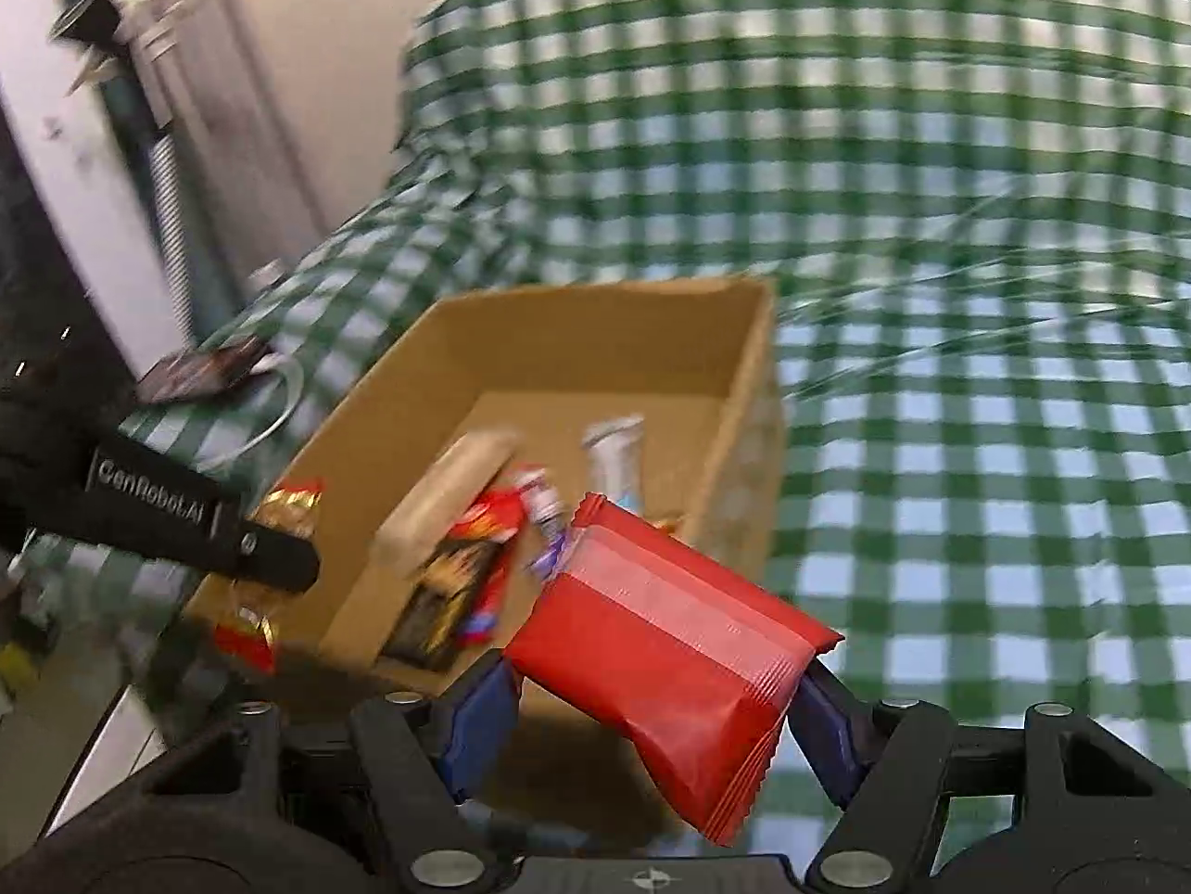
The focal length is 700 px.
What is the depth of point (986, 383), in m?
0.518
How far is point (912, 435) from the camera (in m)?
0.500
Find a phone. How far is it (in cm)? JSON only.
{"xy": [183, 375], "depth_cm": 48.8}
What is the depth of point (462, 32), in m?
0.670
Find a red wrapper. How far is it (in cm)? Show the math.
Position in the image: (652, 638)
Edges: (537, 599), (778, 738)
Span in the image = √((778 − 537)² + (738 − 599)²) = 278 px
Actual span ≈ 5.5 cm
Depth = focal length × actual span / span in the image = 700 × 5.5 / 278 = 13.8 cm
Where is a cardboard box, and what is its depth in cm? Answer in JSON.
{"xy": [544, 362], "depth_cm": 57.3}
